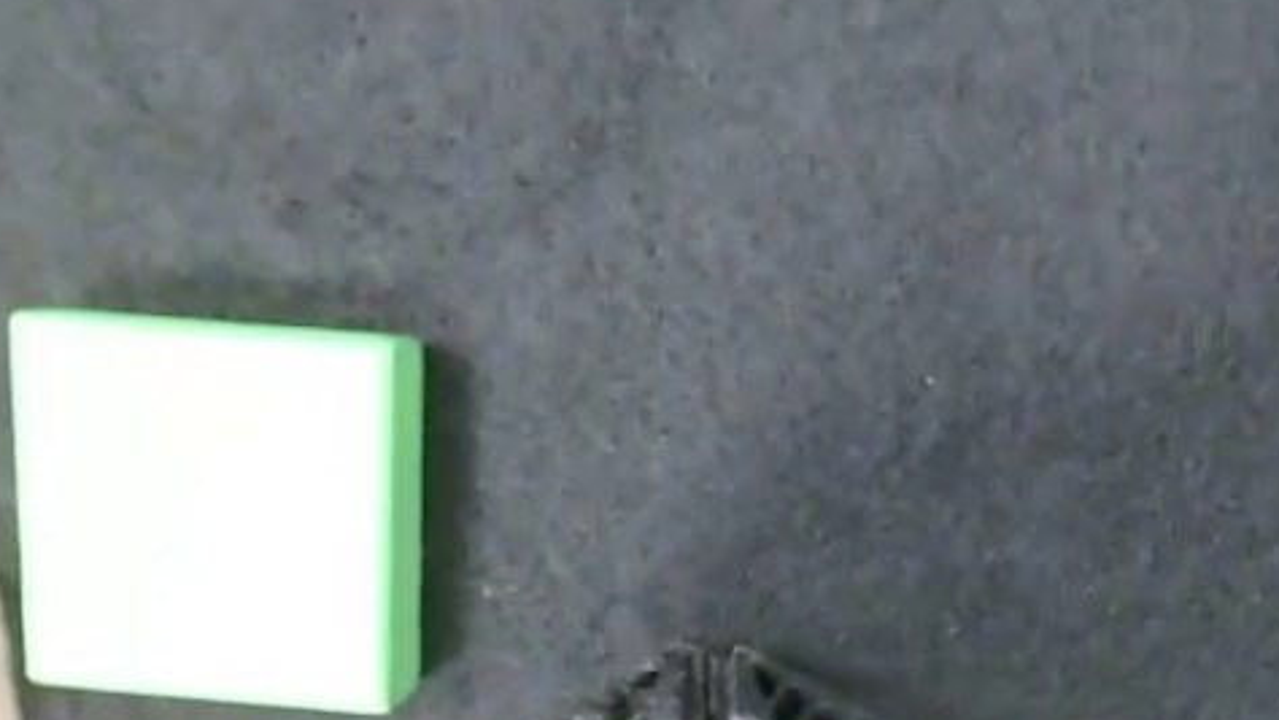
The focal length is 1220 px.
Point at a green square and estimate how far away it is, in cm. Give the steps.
Location: (214, 511)
Edge pixels: (17, 511), (422, 511)
Span in pixels = 422 - 17 = 405 px
True span ≈ 3.7 cm
Distance = focal length × true span / span in pixels = 1220 × 3.7 / 405 = 11.1 cm
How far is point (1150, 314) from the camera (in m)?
0.115
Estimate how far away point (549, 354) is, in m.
0.119
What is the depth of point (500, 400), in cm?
12.1
